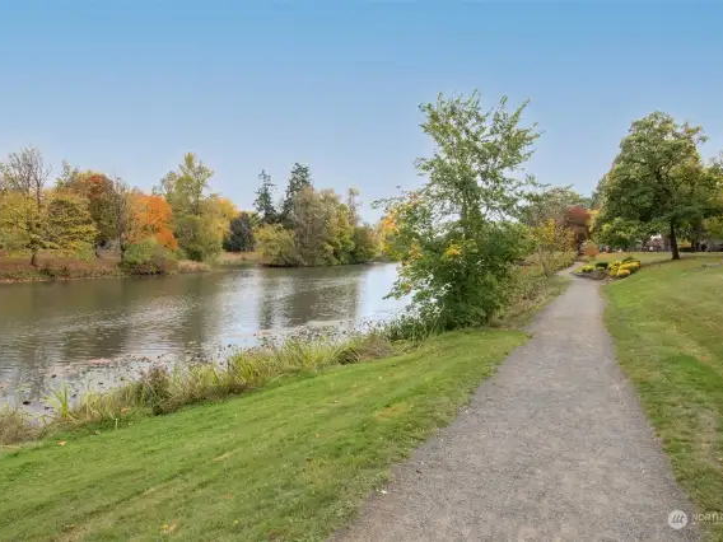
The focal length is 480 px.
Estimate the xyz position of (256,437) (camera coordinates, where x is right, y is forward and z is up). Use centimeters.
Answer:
(-148, 677, -234)

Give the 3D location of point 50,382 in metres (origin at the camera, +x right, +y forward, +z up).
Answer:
(-8.72, 13.35, -3.12)

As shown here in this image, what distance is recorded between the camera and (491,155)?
49.4ft

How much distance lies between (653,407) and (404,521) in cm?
481

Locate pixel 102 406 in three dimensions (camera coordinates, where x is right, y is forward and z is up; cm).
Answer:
(-546, 1006, -286)

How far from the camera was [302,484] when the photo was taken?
4.87 m

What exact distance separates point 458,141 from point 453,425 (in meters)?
10.4

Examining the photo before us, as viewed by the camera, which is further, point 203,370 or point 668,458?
point 203,370

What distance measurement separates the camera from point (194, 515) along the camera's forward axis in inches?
179

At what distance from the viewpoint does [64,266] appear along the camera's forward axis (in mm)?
46056

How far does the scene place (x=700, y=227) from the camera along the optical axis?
38490mm

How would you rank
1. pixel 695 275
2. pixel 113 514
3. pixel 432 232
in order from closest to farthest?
pixel 113 514 → pixel 432 232 → pixel 695 275

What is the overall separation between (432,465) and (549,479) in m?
1.19

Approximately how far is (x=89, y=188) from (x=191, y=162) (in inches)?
540

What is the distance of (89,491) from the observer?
5.65 meters

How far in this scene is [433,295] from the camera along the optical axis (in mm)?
15227

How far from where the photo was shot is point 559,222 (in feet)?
161

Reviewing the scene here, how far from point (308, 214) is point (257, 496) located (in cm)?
7218

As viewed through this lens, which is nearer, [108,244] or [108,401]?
[108,401]

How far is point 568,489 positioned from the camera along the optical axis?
4.73 meters

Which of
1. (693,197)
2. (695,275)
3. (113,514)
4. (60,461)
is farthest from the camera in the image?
(693,197)

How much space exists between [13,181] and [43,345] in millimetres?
39884

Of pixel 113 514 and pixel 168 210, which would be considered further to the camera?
pixel 168 210
